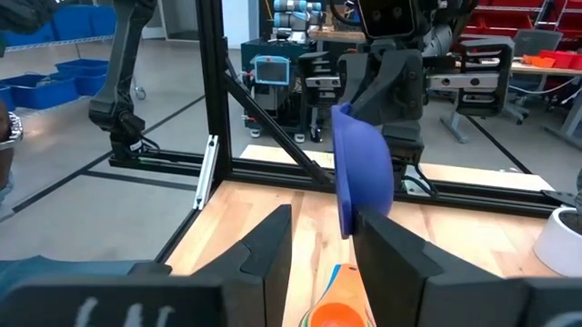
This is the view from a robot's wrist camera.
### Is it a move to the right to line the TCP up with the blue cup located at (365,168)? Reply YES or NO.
YES

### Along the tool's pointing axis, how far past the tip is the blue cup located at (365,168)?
0.01 metres

